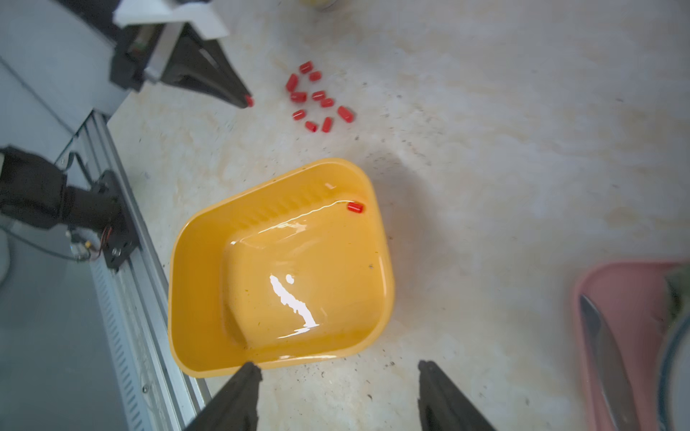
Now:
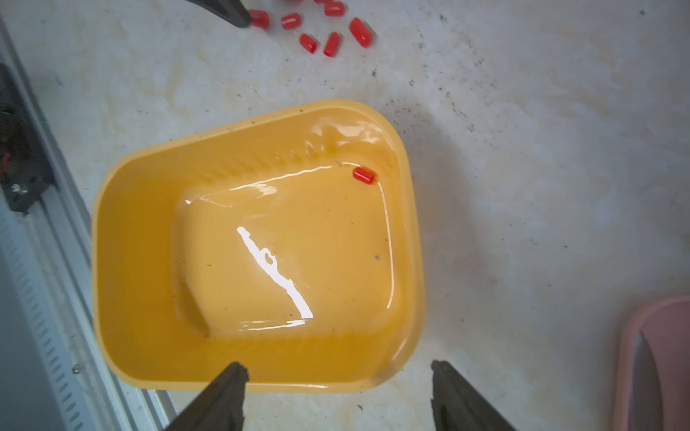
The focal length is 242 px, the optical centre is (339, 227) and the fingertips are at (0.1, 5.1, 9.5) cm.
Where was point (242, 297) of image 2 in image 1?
[271, 313]
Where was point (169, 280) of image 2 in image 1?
[217, 306]
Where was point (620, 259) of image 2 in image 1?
[557, 241]
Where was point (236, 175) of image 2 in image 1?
[265, 220]
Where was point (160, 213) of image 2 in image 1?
[212, 254]
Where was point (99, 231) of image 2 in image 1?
[173, 270]
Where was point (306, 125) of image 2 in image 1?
[309, 178]
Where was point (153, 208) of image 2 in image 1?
[208, 251]
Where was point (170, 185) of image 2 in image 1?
[219, 233]
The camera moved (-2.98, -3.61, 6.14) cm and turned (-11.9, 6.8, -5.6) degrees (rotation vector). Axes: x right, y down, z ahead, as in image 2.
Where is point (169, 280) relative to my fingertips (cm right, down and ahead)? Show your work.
In image 1: (217, 306)
Lens distortion: small, but non-square pixels can throw off triangulation
Depth ~ 23.9 cm
Right of the camera ~ -16.8 cm
Down from the camera ~ 4.8 cm
From the fingertips = (right, down, depth) - fingertips = (-16.8, 4.8, 23.9) - (0.1, 5.1, 9.5) = (-16.9, -0.3, 14.4) cm
Between the fingers? no
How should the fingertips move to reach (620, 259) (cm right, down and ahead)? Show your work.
In image 1: (557, 241)
Lens distortion: small
Corrected for the turn = (557, 241) rotated by (11.9, -6.8, 5.6) degrees = (510, 210)
Shift in x = 510 - 620 = -110 px
Pixels from centre = 510 - 339 = 171 px
Depth = (focal length * move right - pixels from centre * move ahead) / shift = (242 * (-2.98) - 171 * 6.14) / (-110) = (-721.16 - 1049.94) / (-110) = -1771.1 / (-110) = 16.1 cm
Right of the camera ~ 18.7 cm
Down from the camera ~ 1.9 cm
From the fingertips = (right, down, depth) - fingertips = (18.7, 1.9, 16.1) - (0.1, 5.1, 9.5) = (18.6, -3.2, 6.6) cm
Between the fingers? no
